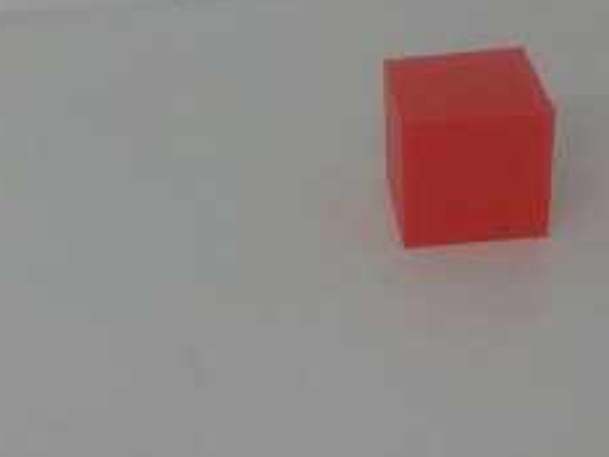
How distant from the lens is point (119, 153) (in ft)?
1.651

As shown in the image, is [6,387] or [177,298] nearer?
[6,387]

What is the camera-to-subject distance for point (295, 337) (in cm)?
38.4

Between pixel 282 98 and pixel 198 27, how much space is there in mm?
102

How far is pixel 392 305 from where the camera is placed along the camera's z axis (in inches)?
15.58

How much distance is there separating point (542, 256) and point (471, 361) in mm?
64

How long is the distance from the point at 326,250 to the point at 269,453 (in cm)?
10.6

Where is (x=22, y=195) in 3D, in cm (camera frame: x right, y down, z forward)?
(-11.5, -1.3, 47.9)

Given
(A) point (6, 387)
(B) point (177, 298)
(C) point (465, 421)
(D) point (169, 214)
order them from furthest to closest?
(D) point (169, 214) > (B) point (177, 298) > (A) point (6, 387) > (C) point (465, 421)

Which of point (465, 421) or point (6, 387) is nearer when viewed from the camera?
point (465, 421)

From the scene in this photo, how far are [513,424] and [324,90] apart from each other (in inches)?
9.18

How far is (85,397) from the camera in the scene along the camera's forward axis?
0.368 meters

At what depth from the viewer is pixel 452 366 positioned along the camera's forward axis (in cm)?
36.7

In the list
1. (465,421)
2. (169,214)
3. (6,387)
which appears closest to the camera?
(465,421)

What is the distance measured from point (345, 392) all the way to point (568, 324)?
77 mm

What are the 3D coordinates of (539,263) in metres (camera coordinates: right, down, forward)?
(0.080, 0.012, 0.412)

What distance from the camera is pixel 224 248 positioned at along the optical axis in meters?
0.435

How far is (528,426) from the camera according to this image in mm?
344

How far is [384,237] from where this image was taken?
43.2cm

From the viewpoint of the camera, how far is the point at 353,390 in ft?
1.184

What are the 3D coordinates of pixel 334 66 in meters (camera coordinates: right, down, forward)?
(0.014, -0.076, 0.559)

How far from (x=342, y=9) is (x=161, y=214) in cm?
20.6

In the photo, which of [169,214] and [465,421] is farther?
[169,214]
